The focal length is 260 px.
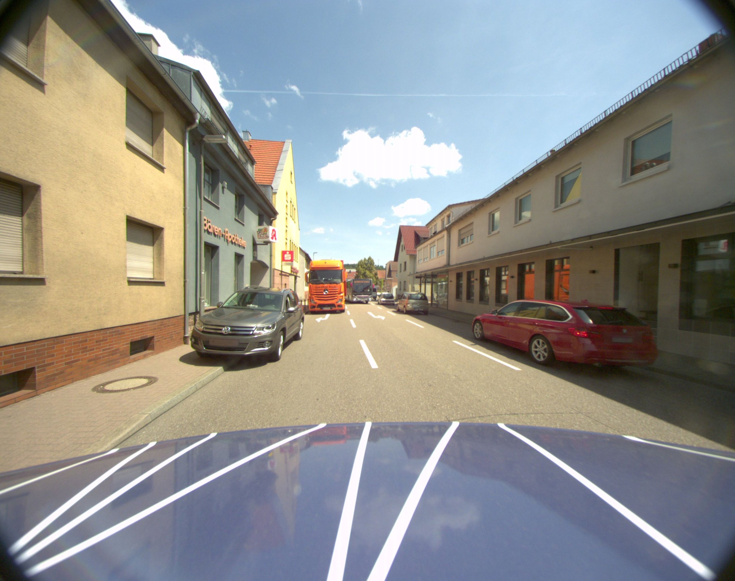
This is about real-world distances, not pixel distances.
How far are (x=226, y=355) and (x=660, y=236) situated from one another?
33.8 ft

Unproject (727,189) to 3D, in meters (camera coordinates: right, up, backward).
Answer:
(7.59, 2.20, -5.47)

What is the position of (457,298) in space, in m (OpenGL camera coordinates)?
(6.84, -0.42, -19.86)

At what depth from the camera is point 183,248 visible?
6.73 meters

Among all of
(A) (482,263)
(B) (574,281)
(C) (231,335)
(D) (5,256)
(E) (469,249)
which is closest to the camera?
(D) (5,256)

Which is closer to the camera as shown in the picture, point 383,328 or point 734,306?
point 734,306

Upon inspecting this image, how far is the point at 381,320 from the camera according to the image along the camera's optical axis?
14356 millimetres

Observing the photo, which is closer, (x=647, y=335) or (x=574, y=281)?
(x=647, y=335)

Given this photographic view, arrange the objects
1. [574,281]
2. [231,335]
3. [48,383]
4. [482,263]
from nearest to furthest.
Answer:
[48,383] → [231,335] → [574,281] → [482,263]

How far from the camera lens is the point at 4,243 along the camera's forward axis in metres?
3.37

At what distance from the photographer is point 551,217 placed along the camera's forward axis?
1031cm

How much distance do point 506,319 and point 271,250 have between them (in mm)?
13246

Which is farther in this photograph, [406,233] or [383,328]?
[406,233]

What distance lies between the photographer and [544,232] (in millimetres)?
10687

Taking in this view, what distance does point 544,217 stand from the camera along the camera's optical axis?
35.2ft

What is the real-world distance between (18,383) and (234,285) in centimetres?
801

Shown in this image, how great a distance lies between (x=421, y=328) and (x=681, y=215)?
8199 millimetres

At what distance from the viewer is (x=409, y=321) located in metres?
14.1

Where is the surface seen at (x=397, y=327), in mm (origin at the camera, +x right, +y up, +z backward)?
(1299, -1532, -11571)

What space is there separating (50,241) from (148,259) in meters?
2.25

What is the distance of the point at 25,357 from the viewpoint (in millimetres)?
3423

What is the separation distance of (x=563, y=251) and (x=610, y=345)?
17.0 feet

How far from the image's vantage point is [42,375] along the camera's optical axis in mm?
3635
